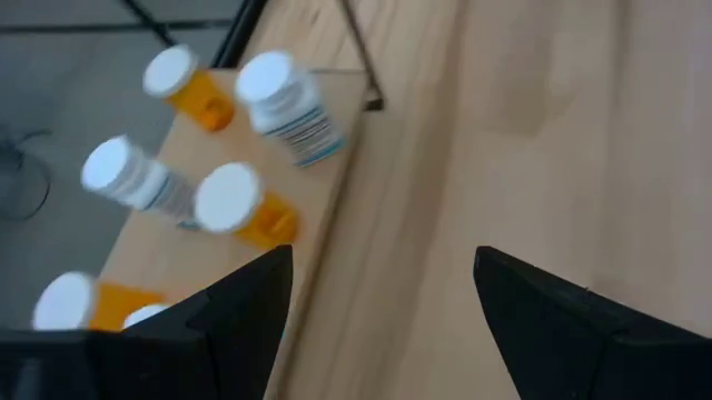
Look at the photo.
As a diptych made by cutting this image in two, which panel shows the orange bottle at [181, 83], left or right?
left
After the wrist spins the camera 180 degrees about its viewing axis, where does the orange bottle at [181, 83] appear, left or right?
right
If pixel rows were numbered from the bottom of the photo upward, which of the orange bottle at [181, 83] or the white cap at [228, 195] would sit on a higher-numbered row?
the orange bottle
